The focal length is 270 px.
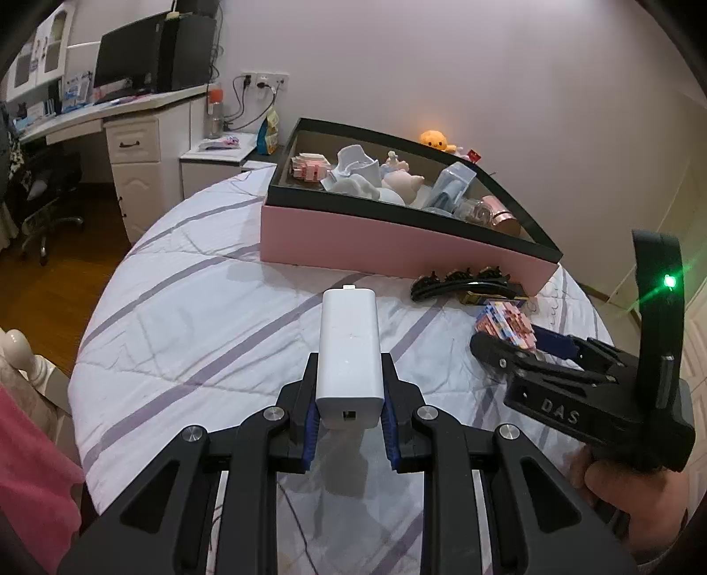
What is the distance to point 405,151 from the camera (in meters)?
0.352

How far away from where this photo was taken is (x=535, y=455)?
0.164 ft

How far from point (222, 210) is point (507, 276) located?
0.263 m

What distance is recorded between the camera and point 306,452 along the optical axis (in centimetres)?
6.7

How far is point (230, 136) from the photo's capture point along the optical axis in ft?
3.621

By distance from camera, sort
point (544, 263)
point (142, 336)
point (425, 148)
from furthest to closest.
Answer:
point (425, 148) → point (544, 263) → point (142, 336)

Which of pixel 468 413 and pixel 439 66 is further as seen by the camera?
pixel 439 66

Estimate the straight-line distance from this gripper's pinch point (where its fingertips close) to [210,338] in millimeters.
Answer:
77

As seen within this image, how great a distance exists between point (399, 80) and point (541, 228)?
1213mm

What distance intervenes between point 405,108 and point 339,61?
1.331 feet

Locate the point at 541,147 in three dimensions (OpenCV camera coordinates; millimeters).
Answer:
(1151, -853, 1133)

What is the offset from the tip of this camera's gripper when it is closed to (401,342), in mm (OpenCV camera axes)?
(34, -3, 37)

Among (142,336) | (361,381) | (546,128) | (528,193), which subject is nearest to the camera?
(361,381)

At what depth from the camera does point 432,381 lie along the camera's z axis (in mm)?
152

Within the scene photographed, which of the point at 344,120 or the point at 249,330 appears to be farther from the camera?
the point at 344,120

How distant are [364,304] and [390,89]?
1.367 meters

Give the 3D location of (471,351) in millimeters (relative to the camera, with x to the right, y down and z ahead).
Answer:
(87, 42, 174)

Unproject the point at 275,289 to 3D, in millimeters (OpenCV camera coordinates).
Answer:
(-47, -1, 174)

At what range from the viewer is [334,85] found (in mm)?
1031

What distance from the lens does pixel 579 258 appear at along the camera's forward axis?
1678 millimetres

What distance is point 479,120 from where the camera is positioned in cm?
110.3

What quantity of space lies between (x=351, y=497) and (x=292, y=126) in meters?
1.461

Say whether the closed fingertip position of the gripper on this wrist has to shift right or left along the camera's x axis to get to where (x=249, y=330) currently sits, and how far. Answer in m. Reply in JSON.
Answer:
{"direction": "left", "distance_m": 0.055}

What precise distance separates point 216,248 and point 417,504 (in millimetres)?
208

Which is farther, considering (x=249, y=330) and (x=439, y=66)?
(x=439, y=66)

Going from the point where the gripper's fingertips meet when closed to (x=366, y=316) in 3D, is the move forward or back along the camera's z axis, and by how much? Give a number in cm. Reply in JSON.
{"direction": "back", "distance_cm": 2.5}

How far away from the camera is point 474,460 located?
62 millimetres
